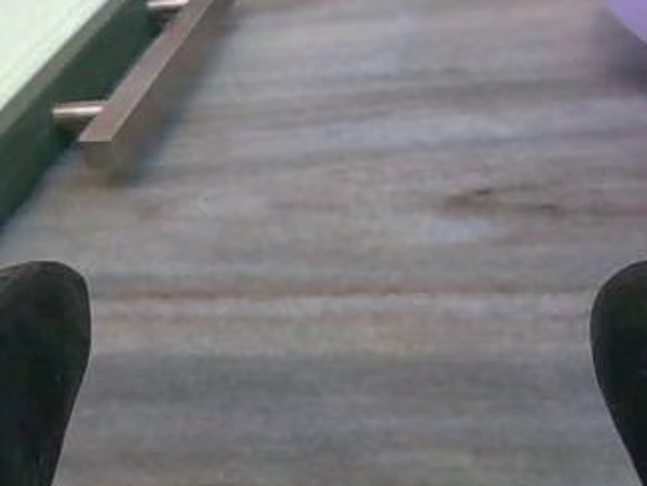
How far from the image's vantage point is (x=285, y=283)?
193mm

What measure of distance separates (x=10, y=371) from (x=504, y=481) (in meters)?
0.096

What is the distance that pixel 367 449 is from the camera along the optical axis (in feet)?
0.499

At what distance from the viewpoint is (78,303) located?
101 millimetres

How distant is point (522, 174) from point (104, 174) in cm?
12.1

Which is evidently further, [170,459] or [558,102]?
[558,102]

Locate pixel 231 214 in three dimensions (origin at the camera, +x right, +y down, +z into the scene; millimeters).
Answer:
(-25, -8, 219)

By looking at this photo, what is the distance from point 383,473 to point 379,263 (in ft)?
0.199

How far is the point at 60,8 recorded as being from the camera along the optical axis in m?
0.312

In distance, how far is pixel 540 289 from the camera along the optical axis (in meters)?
0.182

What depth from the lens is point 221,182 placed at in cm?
23.3

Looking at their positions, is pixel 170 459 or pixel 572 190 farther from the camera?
pixel 572 190

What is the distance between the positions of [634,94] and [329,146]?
9.3 centimetres

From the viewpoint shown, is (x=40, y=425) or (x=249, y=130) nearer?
(x=40, y=425)

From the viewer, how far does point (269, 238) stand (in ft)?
0.685

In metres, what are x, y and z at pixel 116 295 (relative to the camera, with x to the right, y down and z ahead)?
(-0.050, 0.013, 0.196)

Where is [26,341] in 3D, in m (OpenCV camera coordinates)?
(-0.030, 0.010, 0.080)

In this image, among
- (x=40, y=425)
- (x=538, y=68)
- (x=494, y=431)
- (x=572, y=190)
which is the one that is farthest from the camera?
(x=538, y=68)

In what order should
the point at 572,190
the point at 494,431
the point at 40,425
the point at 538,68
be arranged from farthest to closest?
the point at 538,68 > the point at 572,190 > the point at 494,431 > the point at 40,425

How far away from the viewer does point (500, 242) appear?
7.80 inches

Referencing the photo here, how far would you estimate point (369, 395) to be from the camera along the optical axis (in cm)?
16.2

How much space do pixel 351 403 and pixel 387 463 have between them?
0.016 meters

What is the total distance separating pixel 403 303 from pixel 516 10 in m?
0.170
